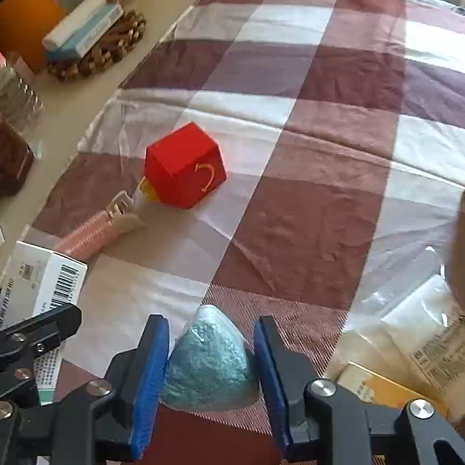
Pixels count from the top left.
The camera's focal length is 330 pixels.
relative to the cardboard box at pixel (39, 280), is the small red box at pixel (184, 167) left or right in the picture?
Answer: right
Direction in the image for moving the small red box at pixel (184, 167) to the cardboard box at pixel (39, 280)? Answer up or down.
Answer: down
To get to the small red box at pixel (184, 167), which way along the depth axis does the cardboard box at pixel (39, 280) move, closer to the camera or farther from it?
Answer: farther
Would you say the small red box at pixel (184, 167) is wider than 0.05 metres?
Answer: Yes
